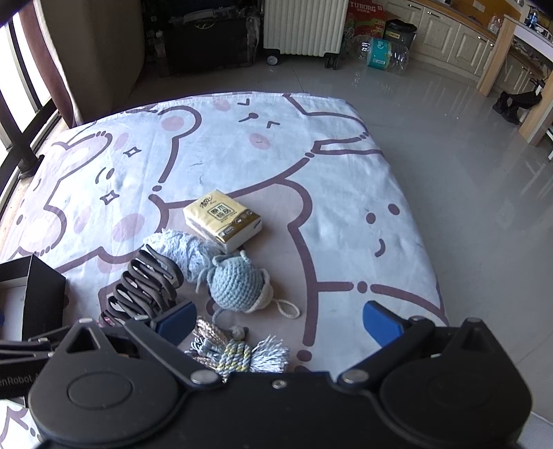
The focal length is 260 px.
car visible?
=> no
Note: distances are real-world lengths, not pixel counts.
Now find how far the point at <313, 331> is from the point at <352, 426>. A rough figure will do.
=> 0.21 metres
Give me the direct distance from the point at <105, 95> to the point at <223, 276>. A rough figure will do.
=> 0.78 metres
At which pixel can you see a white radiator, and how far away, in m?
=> <304, 24>, 0.78 metres
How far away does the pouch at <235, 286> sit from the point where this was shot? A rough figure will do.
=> 0.21 metres
